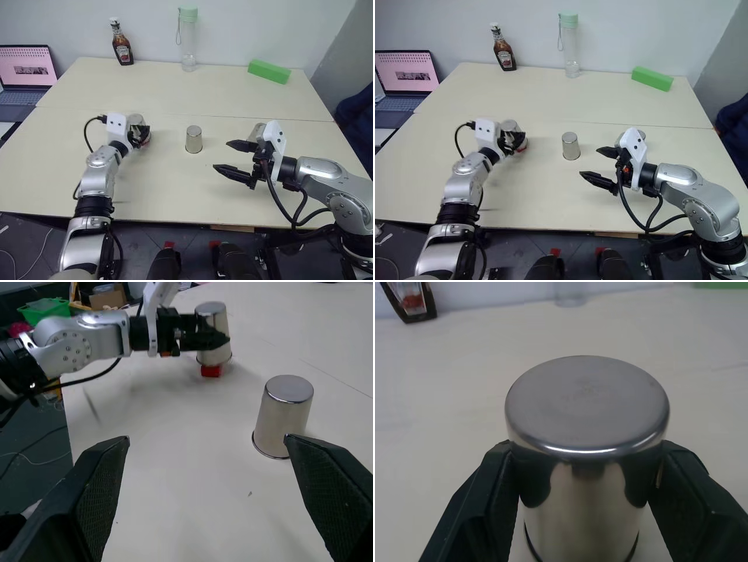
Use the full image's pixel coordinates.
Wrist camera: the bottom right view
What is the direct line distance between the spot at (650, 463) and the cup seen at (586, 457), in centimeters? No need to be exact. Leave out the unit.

2

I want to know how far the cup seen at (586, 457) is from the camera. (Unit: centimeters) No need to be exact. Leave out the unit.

6

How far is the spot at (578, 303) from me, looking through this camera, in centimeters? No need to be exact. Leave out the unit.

43

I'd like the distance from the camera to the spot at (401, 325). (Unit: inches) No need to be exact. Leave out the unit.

16

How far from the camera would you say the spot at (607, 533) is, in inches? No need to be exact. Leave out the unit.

3

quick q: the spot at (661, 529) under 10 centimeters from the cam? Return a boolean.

True

